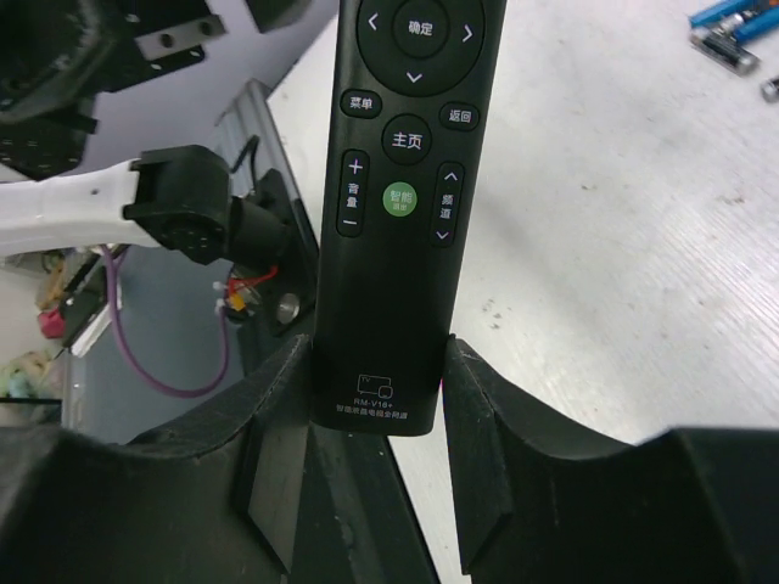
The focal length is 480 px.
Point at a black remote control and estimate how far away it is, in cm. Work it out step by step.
Location: (415, 63)
Opposite edges: (326, 207), (468, 219)
Size in the image = √((468 − 326)² + (219 − 207)²) = 143 px
Actual size ≈ 3.8 cm
Depth = focal length × actual size / size in the image = 480 × 3.8 / 143 = 12.8 cm
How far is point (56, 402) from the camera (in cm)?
201.1
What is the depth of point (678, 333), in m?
0.26
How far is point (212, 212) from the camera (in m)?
0.40
